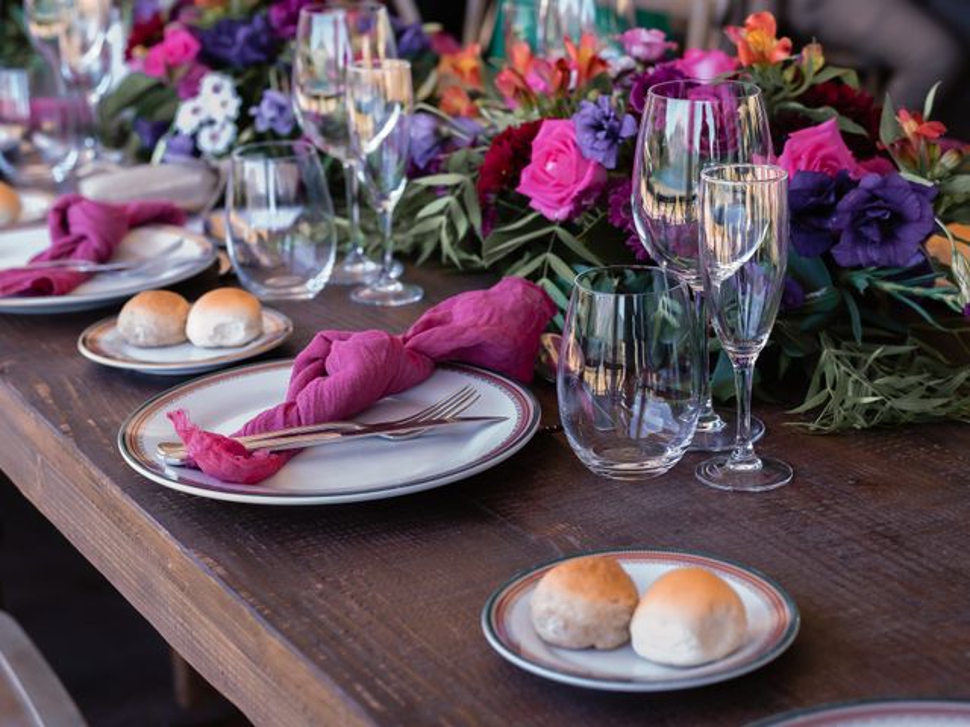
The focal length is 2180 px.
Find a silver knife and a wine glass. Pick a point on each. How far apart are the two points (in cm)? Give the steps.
Silver knife: at (350, 435), depth ≈ 137.2 cm
Wine glass: at (675, 184), depth ≈ 135.2 cm
Offset across the image ≈ 25.6 cm
Depth offset = 137.2 − 135.2 = 2.0 cm
Straight-line distance = √(offset across the image² + depth offset²) = √(25.6² + 2.0²) = 25.7 cm
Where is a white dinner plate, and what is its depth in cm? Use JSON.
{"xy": [343, 458], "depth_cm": 136.9}
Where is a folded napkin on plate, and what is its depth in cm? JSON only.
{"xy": [384, 368], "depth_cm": 142.1}
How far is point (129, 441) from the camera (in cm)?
138.2
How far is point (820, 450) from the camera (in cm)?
138.8
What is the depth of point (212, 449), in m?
1.31
